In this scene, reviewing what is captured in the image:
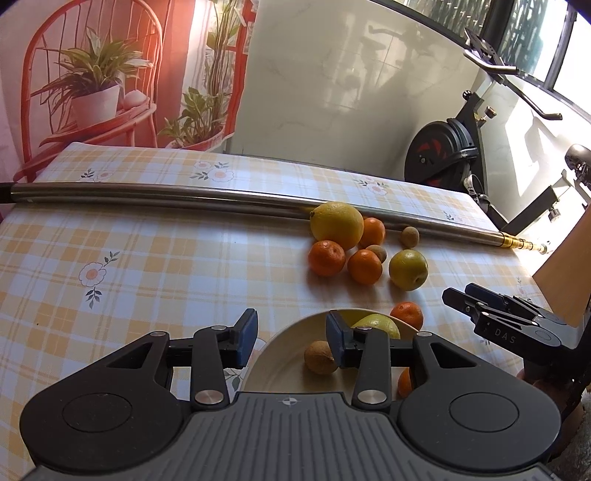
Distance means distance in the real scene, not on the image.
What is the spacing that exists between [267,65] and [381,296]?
1.200 m

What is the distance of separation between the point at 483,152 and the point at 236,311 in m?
1.167

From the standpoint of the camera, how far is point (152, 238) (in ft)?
0.891

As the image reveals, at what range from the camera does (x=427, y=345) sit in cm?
8.2

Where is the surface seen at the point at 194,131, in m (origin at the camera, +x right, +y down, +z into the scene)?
(-0.342, -0.424, 0.886)

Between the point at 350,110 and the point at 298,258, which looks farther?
the point at 350,110

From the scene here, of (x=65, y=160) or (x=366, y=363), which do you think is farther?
(x=65, y=160)

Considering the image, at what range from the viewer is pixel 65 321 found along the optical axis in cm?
18.0

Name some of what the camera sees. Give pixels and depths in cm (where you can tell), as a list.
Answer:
- big yellow citrus (336, 226): 29.1 cm
- long steel pole (185, 196): 30.0 cm
- small brown fruit (320, 357): 19.6 cm
- cream bowl (284, 346): 20.3 cm
- green-yellow fruit (379, 324)
- exercise bike (454, 155): 98.8 cm

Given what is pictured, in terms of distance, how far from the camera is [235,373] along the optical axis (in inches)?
7.74

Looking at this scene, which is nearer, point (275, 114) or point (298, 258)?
point (298, 258)

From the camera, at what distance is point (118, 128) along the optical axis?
552mm

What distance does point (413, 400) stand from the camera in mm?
55

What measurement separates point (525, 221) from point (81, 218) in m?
1.143

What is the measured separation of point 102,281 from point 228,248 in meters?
0.137

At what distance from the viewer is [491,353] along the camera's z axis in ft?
0.847

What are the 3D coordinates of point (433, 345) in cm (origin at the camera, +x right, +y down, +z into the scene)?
(5.0, 3.3, 8.3)

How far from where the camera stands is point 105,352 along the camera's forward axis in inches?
6.94
